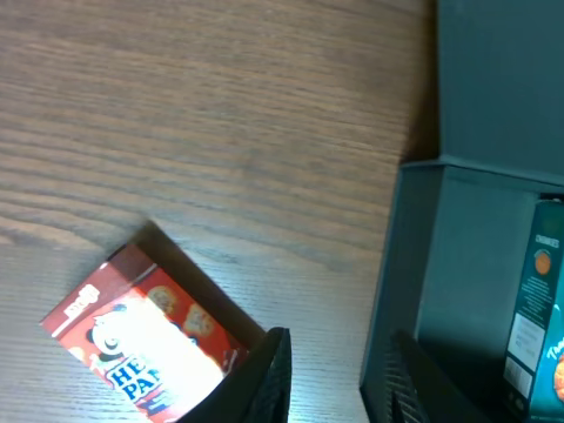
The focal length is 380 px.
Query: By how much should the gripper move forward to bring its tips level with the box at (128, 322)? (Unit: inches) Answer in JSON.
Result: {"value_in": 4.4}
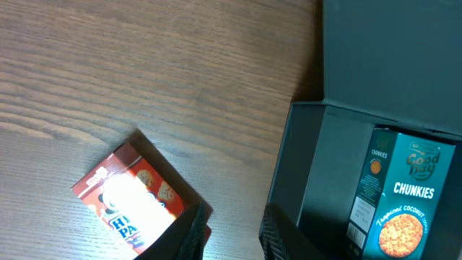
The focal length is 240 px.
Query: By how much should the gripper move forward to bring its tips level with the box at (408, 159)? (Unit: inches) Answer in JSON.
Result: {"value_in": 6.1}
